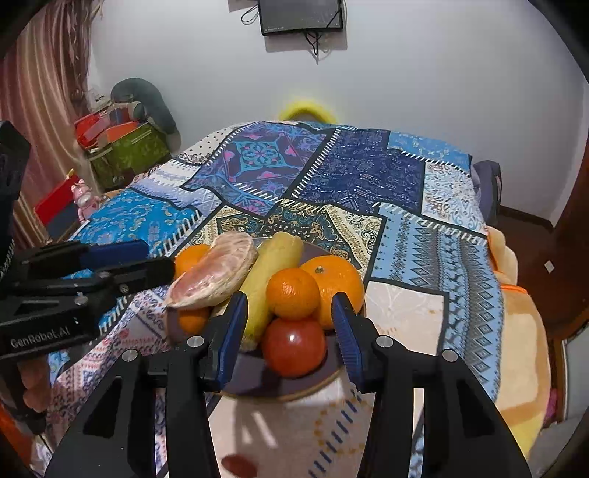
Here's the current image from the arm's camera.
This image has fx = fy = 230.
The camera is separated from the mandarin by 15 cm.
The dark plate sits 14 cm from the camera.
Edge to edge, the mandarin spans 4 cm.
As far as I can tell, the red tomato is 14 cm from the camera.
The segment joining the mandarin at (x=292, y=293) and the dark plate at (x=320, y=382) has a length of 7 cm.
